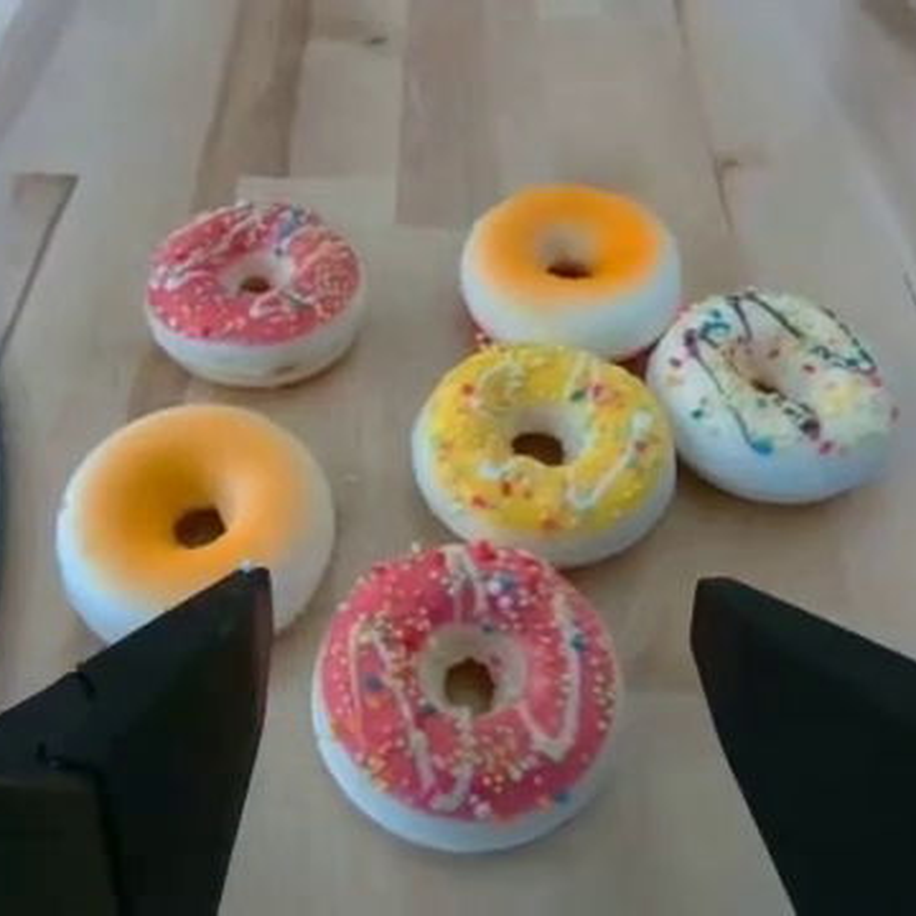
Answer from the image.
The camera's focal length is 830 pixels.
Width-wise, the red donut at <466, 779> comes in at 4.6 cm.
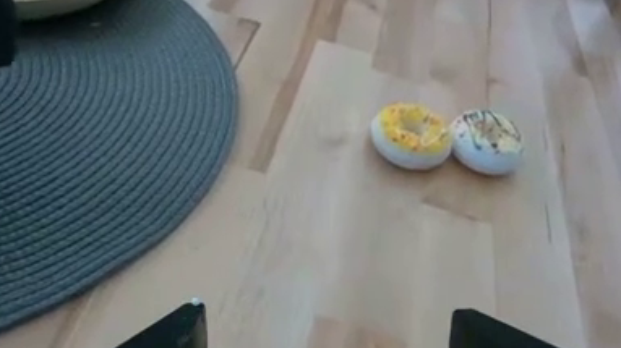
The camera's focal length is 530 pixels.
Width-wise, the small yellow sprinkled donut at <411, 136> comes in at 4.7 cm.
